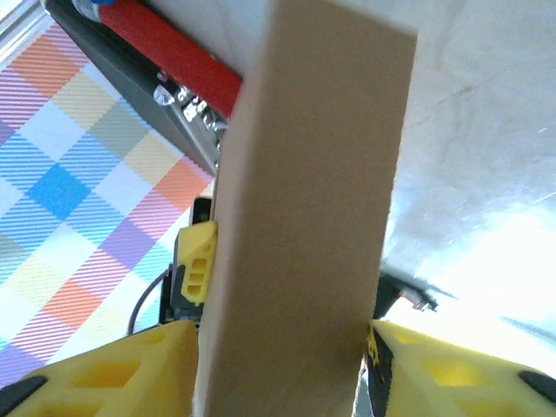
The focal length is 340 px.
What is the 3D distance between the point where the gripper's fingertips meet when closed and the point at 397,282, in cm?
52.8

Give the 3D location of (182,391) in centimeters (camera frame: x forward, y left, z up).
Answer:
(8.0, 2.2, -4.3)

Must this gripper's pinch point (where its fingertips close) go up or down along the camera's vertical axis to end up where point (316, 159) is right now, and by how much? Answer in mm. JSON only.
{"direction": "up", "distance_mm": 47}

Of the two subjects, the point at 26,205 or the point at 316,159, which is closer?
the point at 316,159

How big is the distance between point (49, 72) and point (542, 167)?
0.81 meters

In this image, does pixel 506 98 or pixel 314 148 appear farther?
pixel 506 98

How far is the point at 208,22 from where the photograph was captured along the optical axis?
0.29 m

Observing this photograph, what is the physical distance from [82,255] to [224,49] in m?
0.61

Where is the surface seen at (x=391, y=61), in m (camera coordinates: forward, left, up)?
(0.083, -0.029, 0.037)

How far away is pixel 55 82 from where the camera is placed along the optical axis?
2.214 feet

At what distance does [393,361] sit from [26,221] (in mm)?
815

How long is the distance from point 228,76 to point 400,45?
26.7 cm

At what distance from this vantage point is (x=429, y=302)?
538mm

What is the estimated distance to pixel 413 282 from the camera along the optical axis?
514mm

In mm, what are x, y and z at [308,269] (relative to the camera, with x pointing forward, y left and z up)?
(83, -9, -15)

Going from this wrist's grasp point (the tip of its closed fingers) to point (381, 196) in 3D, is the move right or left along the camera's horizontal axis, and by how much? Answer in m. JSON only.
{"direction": "right", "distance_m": 0.025}

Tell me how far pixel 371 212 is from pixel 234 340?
0.05 meters

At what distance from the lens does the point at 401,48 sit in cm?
8.4

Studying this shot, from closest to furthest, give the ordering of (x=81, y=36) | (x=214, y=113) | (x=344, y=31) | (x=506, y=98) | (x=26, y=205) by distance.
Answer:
(x=344, y=31) → (x=506, y=98) → (x=81, y=36) → (x=214, y=113) → (x=26, y=205)

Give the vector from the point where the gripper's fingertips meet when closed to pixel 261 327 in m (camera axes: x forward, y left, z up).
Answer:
(-0.011, 0.005, 0.007)

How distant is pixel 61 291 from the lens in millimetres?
727

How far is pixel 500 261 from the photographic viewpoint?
268 mm

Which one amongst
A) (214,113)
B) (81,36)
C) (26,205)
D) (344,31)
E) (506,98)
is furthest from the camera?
(26,205)

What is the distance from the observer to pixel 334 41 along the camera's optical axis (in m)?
0.08

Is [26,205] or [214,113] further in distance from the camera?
[26,205]

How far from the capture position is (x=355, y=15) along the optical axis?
81mm

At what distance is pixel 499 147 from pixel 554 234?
0.07 meters
